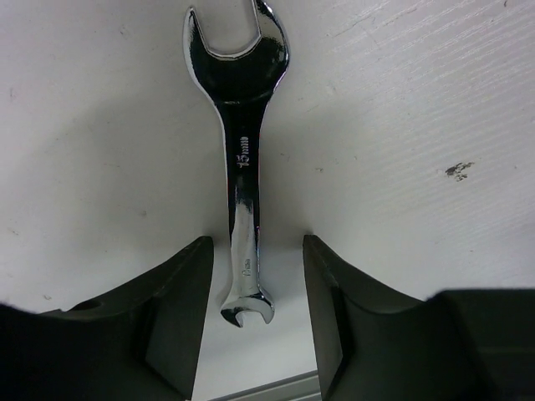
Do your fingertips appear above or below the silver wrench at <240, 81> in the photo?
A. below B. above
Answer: A
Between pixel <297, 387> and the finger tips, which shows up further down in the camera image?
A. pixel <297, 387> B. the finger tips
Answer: A
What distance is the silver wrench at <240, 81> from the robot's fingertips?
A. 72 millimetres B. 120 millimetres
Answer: A
